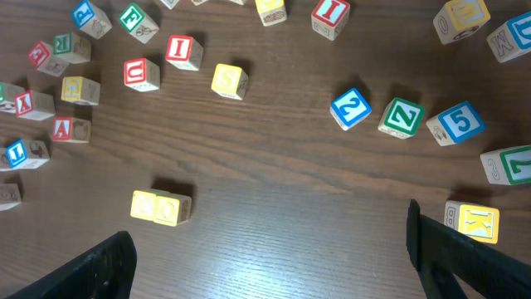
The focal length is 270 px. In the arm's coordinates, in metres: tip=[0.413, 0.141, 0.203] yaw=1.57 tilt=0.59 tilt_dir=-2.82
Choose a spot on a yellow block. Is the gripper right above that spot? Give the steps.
Yellow block: at (478, 217)
Going straight down, the gripper lands at: (303, 204)
Gap right in the image ≈ 0.155 m
Gap up in the image ≈ -0.006 m
Image right, in the arm's axes = (cos(yaw), sin(yaw)) = (cos(1.57), sin(1.57)) = (0.001, 1.000)
Image up, in the arm's axes = (-sin(yaw), cos(yaw)) = (-1.000, 0.001)
Move = gap right × image right + gap up × image up = 0.155 × (0.001, 1.000) + (-0.006) × (-1.000, 0.001) = (0.006, 0.155) m
Goal = tip + move = (0.413, 0.141) + (0.006, 0.155) = (0.419, 0.296) m
Length of the move = √(0.006² + 0.155²) = 0.155 m
Lined up (within 0.02 m)? 0.155 ≥ 0.02, so no
